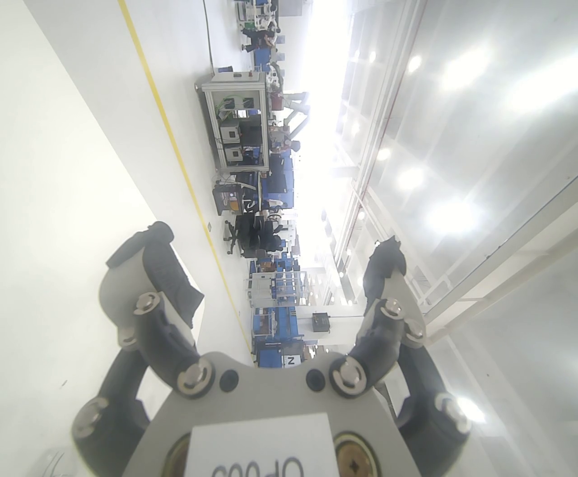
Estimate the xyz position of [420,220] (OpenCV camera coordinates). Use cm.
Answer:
(348.0, -39.7, 492.9)

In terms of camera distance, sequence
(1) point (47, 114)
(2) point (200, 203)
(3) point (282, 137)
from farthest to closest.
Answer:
(3) point (282, 137) → (2) point (200, 203) → (1) point (47, 114)

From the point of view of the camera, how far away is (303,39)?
523.6 cm

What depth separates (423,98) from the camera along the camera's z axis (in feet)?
14.550

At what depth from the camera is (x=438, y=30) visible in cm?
398.4

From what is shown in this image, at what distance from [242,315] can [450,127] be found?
19.725ft

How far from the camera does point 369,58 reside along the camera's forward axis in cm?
548.4

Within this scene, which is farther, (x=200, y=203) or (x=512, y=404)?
(x=512, y=404)

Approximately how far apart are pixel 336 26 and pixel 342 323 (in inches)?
333.85

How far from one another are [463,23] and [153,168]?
221.71 inches

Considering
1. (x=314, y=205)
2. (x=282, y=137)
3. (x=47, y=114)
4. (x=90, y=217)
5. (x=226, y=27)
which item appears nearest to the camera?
(x=47, y=114)

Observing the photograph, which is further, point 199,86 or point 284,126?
point 284,126

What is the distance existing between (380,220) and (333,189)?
1.903 m

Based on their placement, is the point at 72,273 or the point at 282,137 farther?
the point at 282,137

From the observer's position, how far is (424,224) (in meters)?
4.819

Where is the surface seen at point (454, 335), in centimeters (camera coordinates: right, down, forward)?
(421.0, 235.5, 481.8)

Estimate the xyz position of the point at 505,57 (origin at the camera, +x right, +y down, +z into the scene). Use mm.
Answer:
(3395, -2673, 3002)

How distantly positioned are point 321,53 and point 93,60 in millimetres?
6225

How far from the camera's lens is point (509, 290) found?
11.996 ft

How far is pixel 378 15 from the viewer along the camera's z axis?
192.04 inches

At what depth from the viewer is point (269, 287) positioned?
600.7cm

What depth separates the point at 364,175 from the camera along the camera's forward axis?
648.3 centimetres

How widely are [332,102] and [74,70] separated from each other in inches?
252.75
